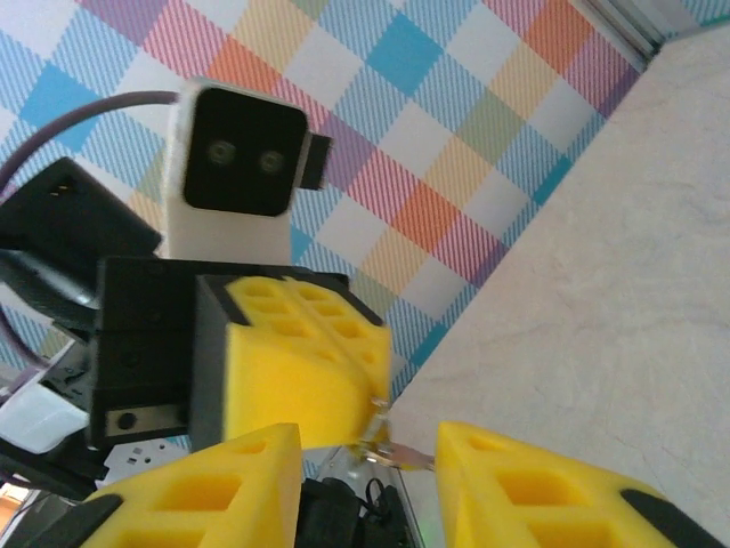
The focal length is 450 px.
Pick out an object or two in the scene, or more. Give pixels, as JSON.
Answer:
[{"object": "key", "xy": [399, 454]}]

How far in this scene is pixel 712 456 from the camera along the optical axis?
1.011 feet

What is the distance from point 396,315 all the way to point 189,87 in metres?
0.65

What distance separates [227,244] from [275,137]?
0.142 feet

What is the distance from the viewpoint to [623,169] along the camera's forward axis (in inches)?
22.19

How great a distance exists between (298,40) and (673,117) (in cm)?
50.3

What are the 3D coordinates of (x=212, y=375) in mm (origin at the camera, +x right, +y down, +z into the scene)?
(-41, 28, 124)

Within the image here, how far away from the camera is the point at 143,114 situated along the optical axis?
63.8 centimetres

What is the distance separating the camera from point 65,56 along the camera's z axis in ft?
2.00

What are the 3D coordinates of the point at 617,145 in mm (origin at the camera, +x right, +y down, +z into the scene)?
(349, -176, 601)

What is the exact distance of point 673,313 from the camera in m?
0.39

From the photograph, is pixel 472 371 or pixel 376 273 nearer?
pixel 472 371

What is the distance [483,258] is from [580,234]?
0.22 meters

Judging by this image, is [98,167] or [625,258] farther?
[98,167]

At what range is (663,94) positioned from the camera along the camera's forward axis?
58.2cm

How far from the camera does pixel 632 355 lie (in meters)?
0.40

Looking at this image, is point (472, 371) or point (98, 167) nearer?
point (472, 371)

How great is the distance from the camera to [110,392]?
151mm
